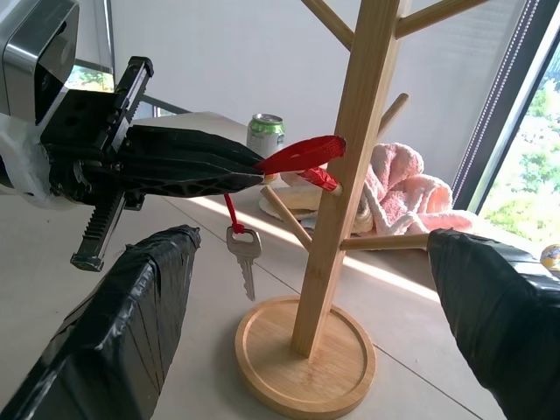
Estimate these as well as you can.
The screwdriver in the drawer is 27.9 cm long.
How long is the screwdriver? The screwdriver is 27.9 cm long.
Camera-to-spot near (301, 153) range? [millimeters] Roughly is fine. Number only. 154
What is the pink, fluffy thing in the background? It looks like a crumpled pink towel or blanket.
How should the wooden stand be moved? Hold it by its upright post and keep it level so that nothing slips off the pegs.
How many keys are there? There is one key.
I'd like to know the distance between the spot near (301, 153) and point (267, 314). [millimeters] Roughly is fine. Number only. 218
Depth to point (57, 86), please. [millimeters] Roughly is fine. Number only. 138
